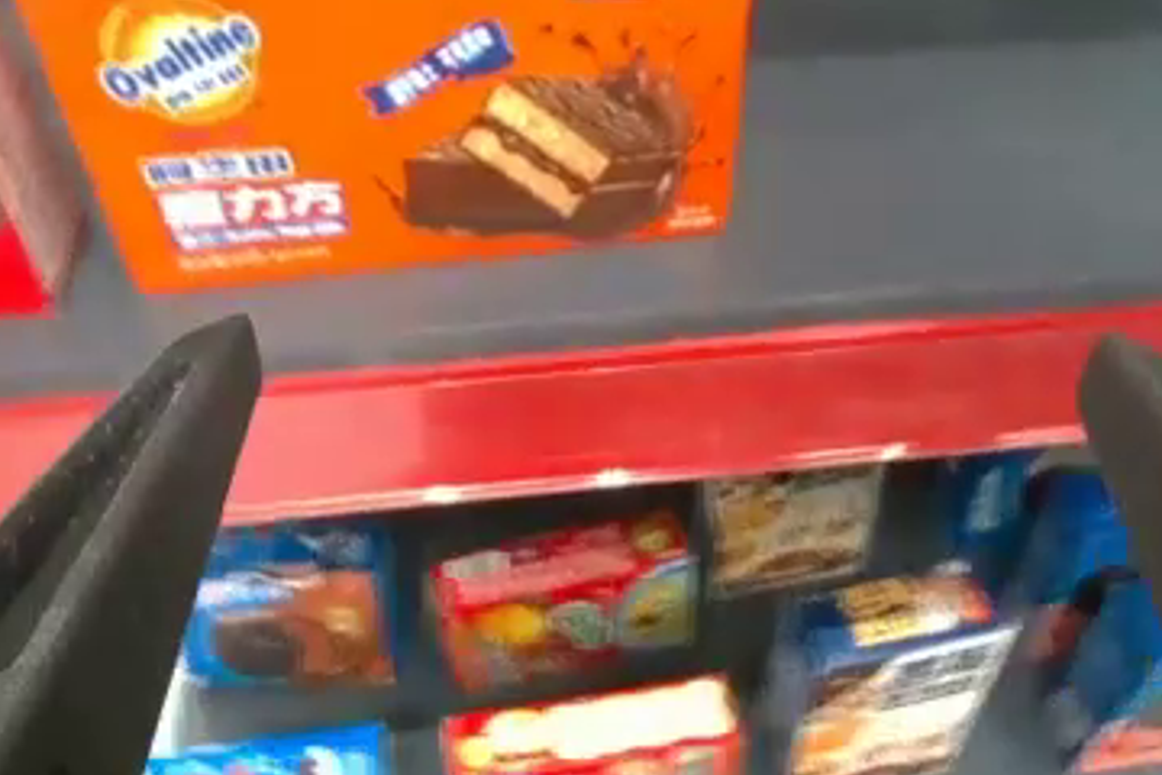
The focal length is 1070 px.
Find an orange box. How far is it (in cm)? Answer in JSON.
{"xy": [395, 59], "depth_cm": 25.3}
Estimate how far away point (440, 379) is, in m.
0.275
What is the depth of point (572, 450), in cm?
28.8
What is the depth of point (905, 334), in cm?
28.9
